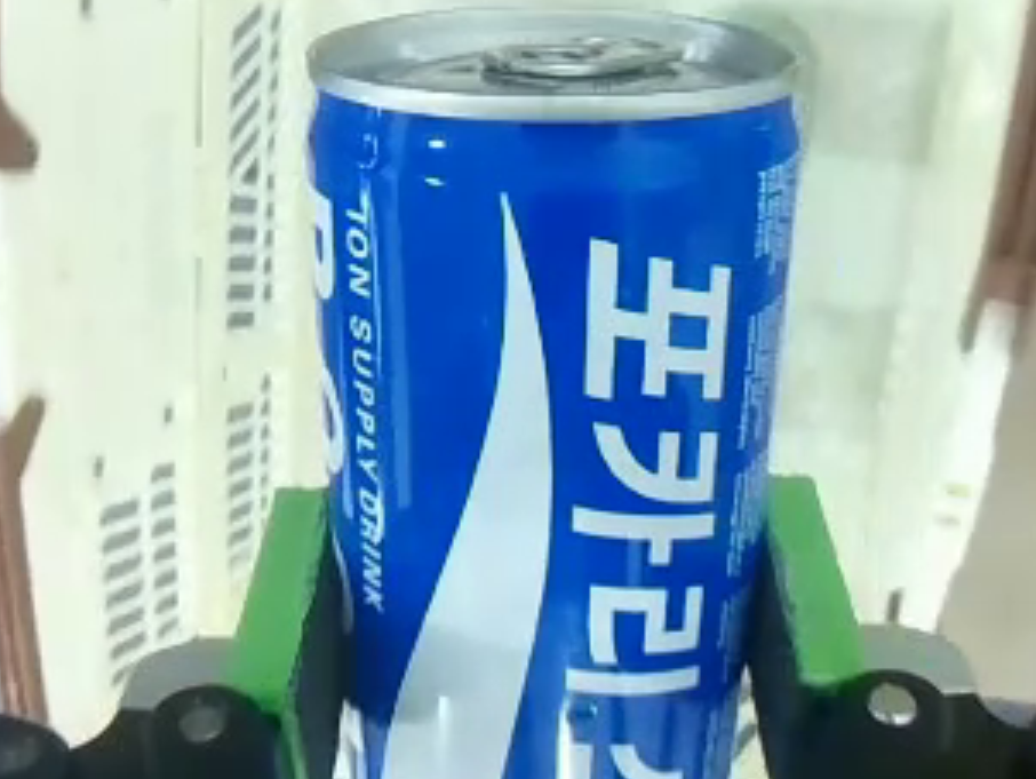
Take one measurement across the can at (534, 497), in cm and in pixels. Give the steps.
Actual size ≈ 4.3 cm
Endpoints: (334, 497), (763, 497)
Size in the image = 763 − 334 = 429 px
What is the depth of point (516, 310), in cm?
10.7
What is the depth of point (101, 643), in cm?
38.2
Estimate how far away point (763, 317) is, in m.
0.113
